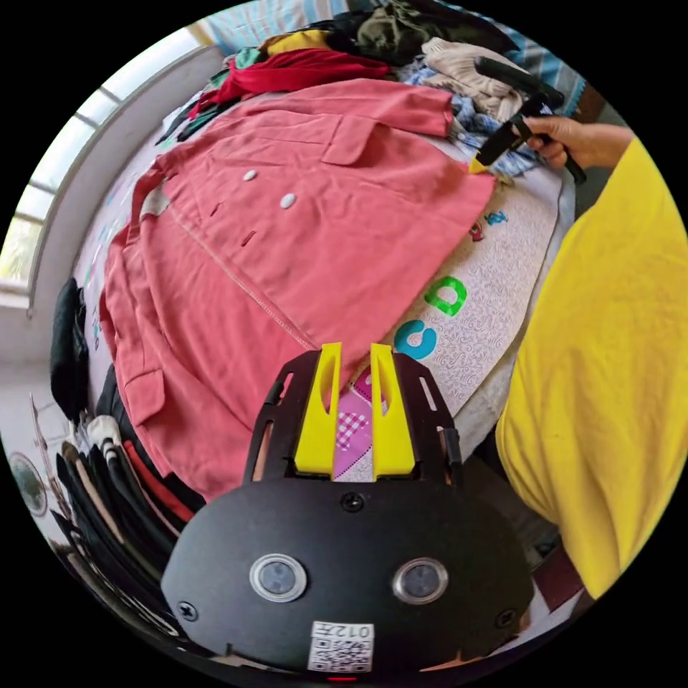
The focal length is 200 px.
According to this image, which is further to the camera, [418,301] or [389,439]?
[418,301]

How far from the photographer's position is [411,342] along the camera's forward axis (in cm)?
20.5

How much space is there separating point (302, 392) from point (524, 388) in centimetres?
22.1

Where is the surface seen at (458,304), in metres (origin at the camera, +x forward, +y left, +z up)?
(0.192, -0.121, 0.048)

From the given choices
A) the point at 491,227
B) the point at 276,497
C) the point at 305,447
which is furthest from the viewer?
the point at 491,227

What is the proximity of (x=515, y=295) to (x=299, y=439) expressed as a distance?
0.860 ft

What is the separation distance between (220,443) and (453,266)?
1.149 feet

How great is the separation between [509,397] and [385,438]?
0.214 meters

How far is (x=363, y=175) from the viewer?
0.203 metres

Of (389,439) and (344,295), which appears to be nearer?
(389,439)

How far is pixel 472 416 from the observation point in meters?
0.206

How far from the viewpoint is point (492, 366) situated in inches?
7.57

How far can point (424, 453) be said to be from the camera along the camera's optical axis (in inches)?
2.52

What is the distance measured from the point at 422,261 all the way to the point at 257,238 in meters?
0.206

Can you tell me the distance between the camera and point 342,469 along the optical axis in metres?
0.220

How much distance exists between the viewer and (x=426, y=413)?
79mm

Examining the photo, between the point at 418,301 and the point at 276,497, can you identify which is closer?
the point at 276,497

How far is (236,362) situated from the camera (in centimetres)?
23.2

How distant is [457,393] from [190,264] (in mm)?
406

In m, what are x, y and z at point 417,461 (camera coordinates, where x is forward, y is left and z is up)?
(0.062, -0.026, -0.040)

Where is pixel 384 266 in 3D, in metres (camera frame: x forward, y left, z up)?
(0.206, -0.043, 0.090)

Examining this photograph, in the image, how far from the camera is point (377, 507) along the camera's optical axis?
45mm

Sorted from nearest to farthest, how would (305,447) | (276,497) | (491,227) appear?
1. (276,497)
2. (305,447)
3. (491,227)
